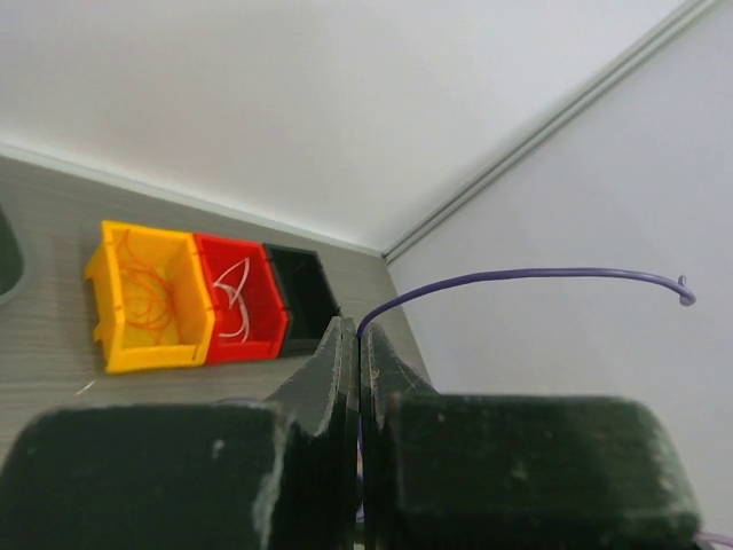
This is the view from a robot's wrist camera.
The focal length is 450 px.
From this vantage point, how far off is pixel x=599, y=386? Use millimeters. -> Roughly 796 mm.
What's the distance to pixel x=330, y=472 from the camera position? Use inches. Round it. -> Roughly 2 in.
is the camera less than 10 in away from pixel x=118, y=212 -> No.
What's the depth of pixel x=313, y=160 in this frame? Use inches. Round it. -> Roughly 33 in.
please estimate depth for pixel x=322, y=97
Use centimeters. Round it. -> Roughly 72 cm.
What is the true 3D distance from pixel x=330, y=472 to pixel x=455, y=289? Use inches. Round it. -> Roughly 40 in.
